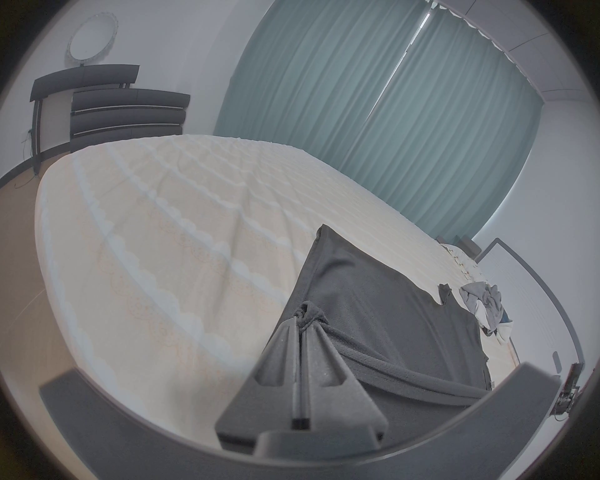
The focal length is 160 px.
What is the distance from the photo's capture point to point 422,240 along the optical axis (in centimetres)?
83.5

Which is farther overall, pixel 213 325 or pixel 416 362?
pixel 416 362

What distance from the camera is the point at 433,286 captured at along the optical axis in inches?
15.35

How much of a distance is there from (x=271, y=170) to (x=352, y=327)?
440mm

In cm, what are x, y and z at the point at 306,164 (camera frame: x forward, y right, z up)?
(78.1, 3.9, 39.0)

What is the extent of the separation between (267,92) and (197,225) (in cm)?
194.4

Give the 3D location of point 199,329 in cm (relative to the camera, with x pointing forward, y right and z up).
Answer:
(10.3, -7.6, -6.8)

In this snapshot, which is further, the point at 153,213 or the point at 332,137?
the point at 332,137

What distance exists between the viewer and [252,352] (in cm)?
10.9

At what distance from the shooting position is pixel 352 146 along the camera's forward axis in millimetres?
1347

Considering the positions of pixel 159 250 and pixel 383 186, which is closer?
pixel 159 250

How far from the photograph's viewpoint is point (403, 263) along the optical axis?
38.9 cm

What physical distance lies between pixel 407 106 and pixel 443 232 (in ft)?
4.279

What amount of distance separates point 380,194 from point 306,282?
5.167 ft

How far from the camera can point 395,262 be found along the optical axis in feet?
1.212

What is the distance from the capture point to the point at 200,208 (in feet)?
0.652

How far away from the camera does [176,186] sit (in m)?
0.205

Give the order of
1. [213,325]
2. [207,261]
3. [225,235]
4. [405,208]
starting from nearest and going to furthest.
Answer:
[213,325]
[207,261]
[225,235]
[405,208]

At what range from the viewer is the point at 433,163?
1139 millimetres

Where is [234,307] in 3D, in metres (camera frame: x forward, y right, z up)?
(0.131, -0.056, -0.058)

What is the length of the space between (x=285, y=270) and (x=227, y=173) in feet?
0.826

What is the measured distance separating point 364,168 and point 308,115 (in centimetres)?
75.1

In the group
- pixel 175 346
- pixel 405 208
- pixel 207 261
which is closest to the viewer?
pixel 175 346
